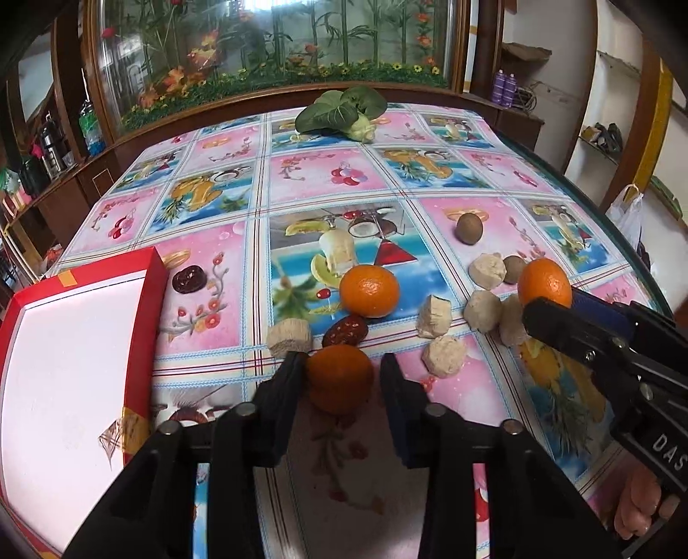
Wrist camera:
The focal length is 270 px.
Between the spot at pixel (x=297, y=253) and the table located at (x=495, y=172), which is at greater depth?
The table located at (x=495, y=172)
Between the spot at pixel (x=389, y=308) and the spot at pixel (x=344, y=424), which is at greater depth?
The spot at pixel (x=389, y=308)
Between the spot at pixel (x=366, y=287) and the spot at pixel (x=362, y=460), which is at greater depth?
The spot at pixel (x=366, y=287)
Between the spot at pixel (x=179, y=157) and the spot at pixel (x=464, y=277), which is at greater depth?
The spot at pixel (x=179, y=157)
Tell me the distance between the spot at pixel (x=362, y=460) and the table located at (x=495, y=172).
15.4 inches
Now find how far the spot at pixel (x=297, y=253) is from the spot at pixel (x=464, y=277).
5.1 inches
